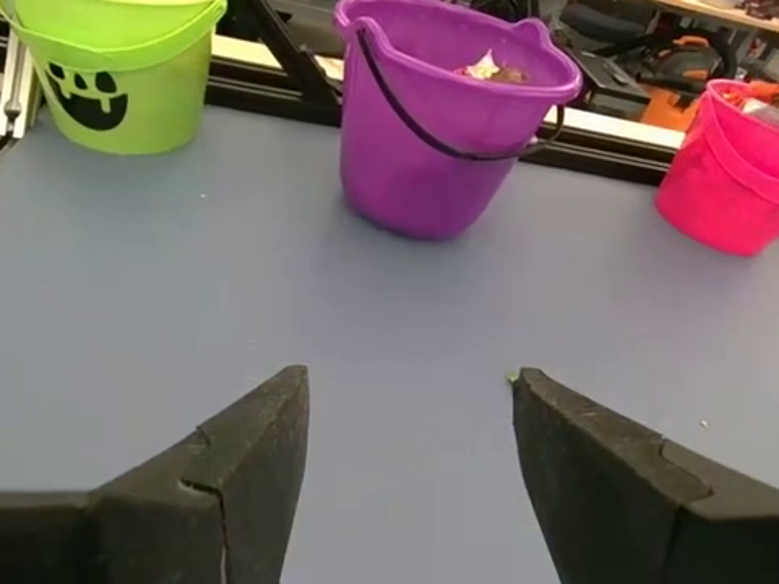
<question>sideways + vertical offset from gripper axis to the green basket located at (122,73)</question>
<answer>Left: 171 mm, up: 71 mm.</answer>
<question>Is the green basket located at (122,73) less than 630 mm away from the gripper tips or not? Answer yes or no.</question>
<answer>Yes.</answer>
